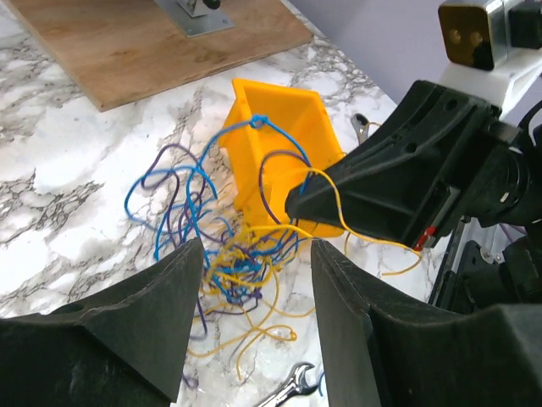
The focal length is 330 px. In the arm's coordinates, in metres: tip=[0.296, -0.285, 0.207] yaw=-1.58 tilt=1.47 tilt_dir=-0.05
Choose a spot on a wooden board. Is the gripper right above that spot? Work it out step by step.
Wooden board: at (121, 48)
Where the gripper would land: (176, 336)
Offset right in the image ≈ -0.125 m
Offset up in the image ≈ 0.317 m
Image right, in the arm's axes = (cos(yaw), sin(yaw)) = (cos(-1.58), sin(-1.58)) = (-0.009, -1.000)
Image up, in the arm's axes = (-sin(yaw), cos(yaw)) = (1.000, -0.009)
Move = offset right × image right + offset up × image up = -0.125 × (-0.009, -1.000) + 0.317 × (1.000, -0.009) = (0.318, 0.122) m
Goal = tip + move = (0.296, -0.285) + (0.318, 0.122) = (0.614, -0.163) m
Distance to move = √(0.318² + 0.122²) = 0.341 m
Lined up (within 0.02 m)? 0.341 ≥ 0.02, so no
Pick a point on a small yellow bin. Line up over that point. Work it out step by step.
Small yellow bin: at (296, 110)
Where the gripper would land: (176, 336)
Offset right in the image ≈ 0.097 m
Offset up in the image ≈ 0.275 m
Image right, in the arm's axes = (cos(yaw), sin(yaw)) = (cos(-1.58), sin(-1.58)) = (-0.009, -1.000)
Image up, in the arm's axes = (-sin(yaw), cos(yaw)) = (1.000, -0.009)
Move = offset right × image right + offset up × image up = 0.097 × (-0.009, -1.000) + 0.275 × (1.000, -0.009) = (0.274, -0.099) m
Goal = tip + move = (0.296, -0.285) + (0.274, -0.099) = (0.570, -0.384) m
Distance to move = √(0.274² + (-0.099)²) = 0.291 m
Lined up already (within 0.02 m)? 0.291 ≥ 0.02, so no
